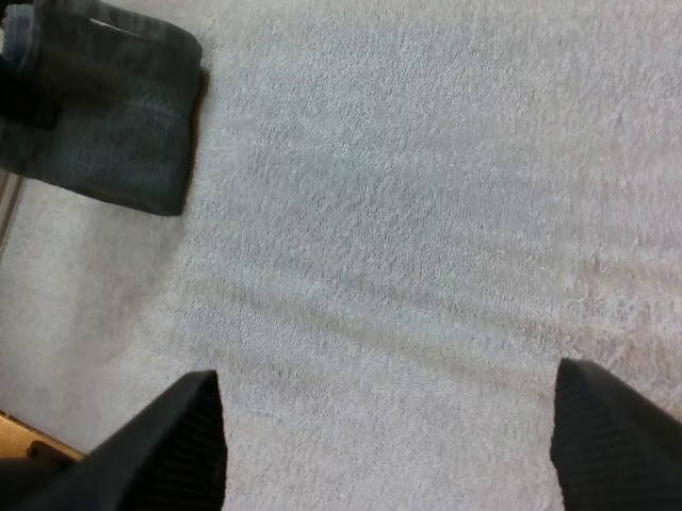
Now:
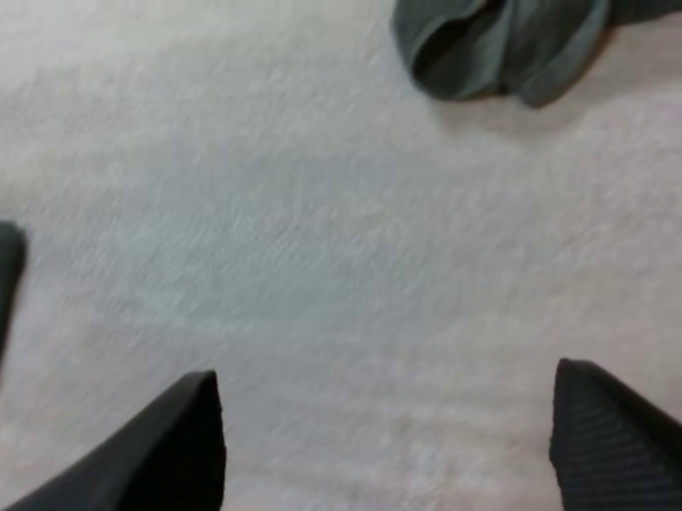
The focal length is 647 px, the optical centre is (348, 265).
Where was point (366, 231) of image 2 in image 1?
[557, 50]
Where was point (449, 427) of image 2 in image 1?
[645, 270]
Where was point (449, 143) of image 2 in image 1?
out of view
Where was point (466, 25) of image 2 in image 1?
out of view
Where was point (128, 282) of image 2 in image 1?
[290, 110]
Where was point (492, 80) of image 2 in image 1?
out of view
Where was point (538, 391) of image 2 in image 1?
out of view
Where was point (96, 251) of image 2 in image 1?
[257, 78]
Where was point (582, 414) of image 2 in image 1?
on the gripper
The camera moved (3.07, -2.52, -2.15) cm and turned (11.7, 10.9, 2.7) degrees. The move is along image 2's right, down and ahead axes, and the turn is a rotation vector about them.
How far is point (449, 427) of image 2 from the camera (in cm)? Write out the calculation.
Match in image 1: (645, 270)
Lens distortion: small
Without the rotation = (645, 270) rotated by (-11.7, -10.9, -2.7) degrees = (513, 389)
Shift in x = 513 - 449 = 64 px
Pixels from centre = 513 - 348 = 165 px
Depth = (focal length * move right - pixels from centre * move ahead) / shift = (647 * 3.07 - 165 * (-2.15)) / 64 = (1986.29 - (-354.75)) / 64 = 2341.04 / 64 = 36.6 cm
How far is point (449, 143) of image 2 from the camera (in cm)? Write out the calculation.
Match in image 1: out of view, so can't triangulate
Depth by eye ~ 45.3 cm
